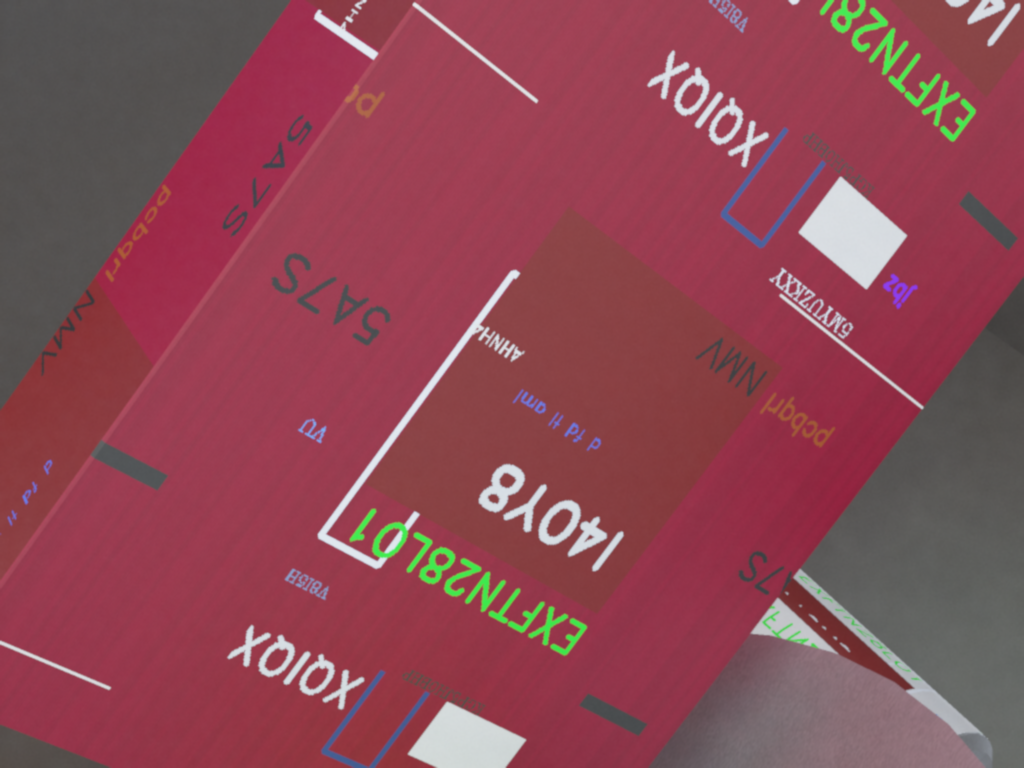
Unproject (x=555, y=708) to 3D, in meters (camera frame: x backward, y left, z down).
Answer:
(-0.470, -0.012, 0.087)

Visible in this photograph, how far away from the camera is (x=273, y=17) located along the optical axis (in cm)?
102.9

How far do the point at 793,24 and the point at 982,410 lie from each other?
39.6 centimetres

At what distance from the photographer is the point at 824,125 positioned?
43.0 cm

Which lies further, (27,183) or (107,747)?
(27,183)

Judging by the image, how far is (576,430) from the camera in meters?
0.435

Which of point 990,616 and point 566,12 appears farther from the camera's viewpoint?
point 990,616

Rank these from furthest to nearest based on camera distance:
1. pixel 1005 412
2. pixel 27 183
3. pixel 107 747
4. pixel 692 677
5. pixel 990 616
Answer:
pixel 27 183, pixel 1005 412, pixel 990 616, pixel 692 677, pixel 107 747

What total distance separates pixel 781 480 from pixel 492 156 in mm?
134

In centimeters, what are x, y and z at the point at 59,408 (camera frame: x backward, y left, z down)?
(-40.3, 10.4, 0.6)

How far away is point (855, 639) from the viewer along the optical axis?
0.629 meters

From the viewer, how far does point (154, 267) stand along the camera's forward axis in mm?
402

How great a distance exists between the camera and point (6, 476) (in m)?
0.407

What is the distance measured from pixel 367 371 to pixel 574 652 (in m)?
0.109

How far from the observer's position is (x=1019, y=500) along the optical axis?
73.6 centimetres

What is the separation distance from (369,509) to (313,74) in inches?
4.06

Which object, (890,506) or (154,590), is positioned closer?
(154,590)

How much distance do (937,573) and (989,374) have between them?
11.1cm

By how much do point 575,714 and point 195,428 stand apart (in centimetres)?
14.6

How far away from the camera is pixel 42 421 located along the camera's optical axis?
1.335ft

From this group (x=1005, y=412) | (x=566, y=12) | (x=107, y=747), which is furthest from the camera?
(x=1005, y=412)

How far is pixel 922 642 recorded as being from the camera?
27.56 inches

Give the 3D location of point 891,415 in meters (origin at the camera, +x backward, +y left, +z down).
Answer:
(-0.480, -0.104, 0.009)
